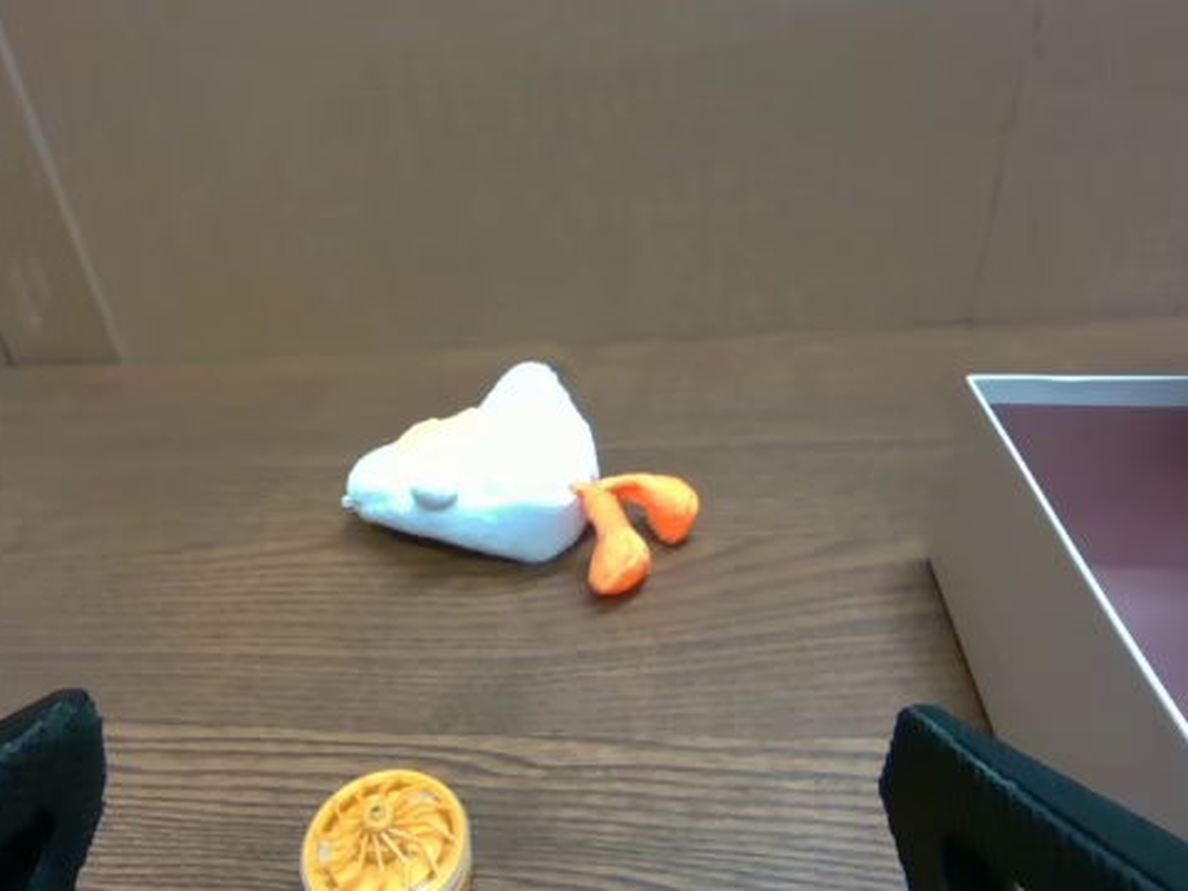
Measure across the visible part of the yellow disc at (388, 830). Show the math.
True size ≈ 4.9 cm
Endpoints: (310, 830), (466, 830)
Size in pixels = 466 − 310 = 156 px
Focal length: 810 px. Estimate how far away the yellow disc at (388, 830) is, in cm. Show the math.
Depth = focal length × true size / size in pixels = 810 × 4.9 / 156 = 25.4 cm
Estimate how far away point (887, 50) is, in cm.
49.1
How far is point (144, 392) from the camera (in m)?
0.61
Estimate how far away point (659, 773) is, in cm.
28.0
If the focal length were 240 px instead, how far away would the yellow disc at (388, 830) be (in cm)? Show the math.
Depth = focal length × true size / size in pixels = 240 × 4.9 / 156 = 7.5 cm
